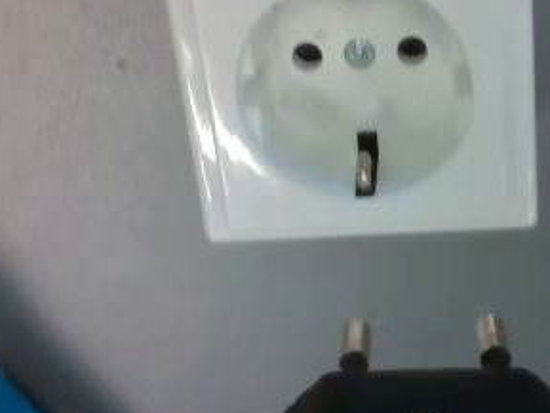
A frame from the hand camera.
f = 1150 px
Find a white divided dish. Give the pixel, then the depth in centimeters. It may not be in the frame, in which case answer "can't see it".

can't see it

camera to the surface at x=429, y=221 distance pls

20.2 cm

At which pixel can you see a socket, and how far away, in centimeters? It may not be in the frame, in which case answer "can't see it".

x=345, y=29, 20.2 cm

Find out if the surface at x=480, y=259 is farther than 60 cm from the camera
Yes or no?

No

